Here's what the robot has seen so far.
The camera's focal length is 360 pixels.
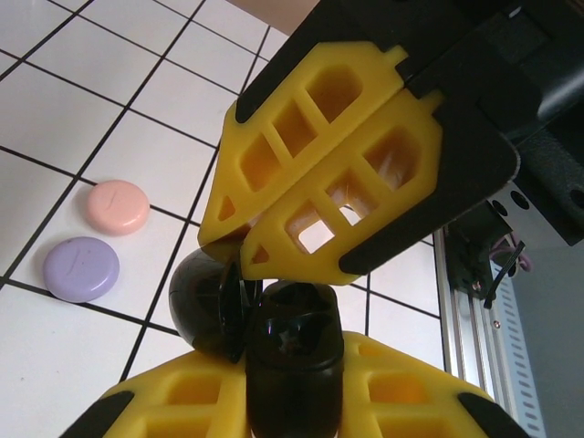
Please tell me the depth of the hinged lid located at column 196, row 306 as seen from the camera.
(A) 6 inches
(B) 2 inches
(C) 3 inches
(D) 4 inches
C
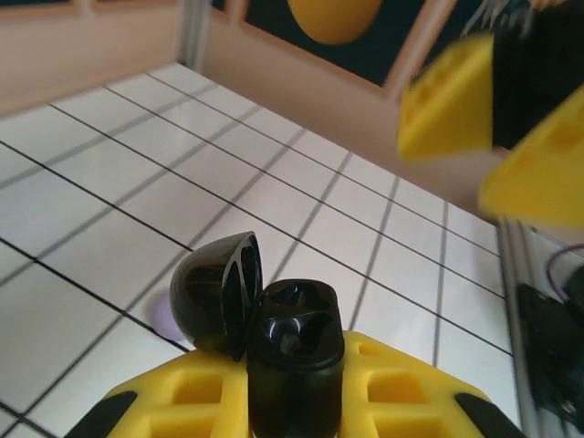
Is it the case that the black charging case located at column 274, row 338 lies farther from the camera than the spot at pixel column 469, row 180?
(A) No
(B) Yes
A
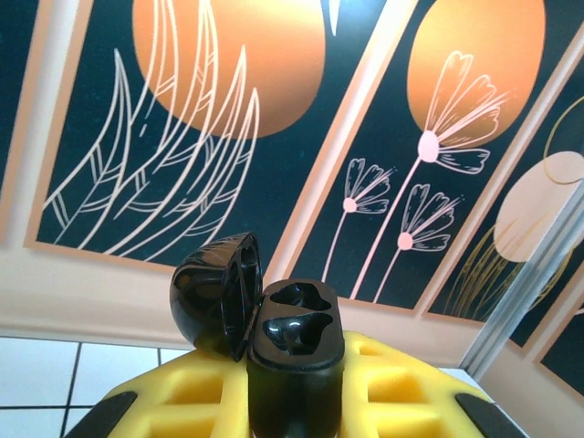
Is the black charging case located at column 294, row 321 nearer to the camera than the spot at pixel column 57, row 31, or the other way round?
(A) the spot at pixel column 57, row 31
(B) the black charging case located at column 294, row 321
B
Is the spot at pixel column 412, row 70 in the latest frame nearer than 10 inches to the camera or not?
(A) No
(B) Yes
A
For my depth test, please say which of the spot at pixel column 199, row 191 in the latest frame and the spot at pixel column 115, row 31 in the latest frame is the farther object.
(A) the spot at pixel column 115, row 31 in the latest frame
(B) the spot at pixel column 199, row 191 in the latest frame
B
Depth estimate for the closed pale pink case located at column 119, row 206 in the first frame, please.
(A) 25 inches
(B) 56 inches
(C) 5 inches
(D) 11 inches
D
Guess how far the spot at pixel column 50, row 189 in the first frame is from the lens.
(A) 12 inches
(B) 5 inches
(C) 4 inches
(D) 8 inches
A
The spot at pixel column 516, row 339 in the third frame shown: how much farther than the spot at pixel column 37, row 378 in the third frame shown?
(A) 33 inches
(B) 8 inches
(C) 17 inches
C
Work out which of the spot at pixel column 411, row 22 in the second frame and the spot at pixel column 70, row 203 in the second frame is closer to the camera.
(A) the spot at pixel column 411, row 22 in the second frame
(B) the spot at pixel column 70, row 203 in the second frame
B
